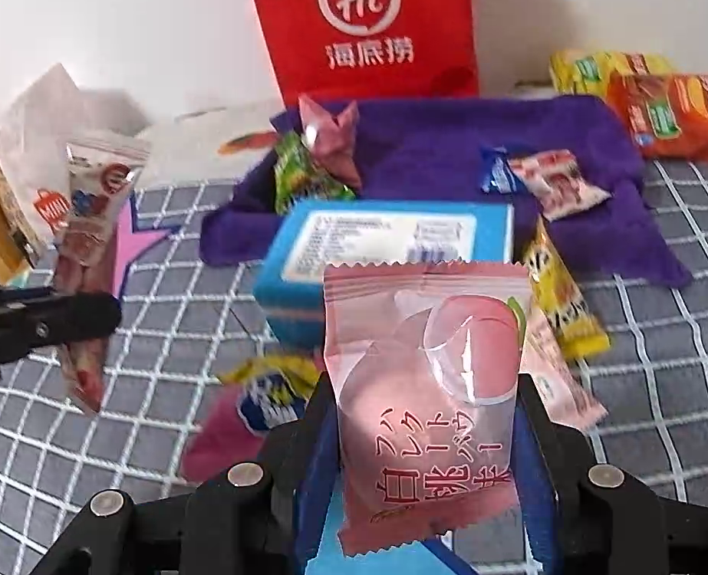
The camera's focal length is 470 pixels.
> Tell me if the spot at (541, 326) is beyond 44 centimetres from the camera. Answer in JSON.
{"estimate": false}
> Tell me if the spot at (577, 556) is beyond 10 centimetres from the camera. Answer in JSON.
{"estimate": false}
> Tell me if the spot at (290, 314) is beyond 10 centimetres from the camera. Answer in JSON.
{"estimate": true}
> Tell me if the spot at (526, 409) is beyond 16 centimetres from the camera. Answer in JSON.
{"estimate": false}
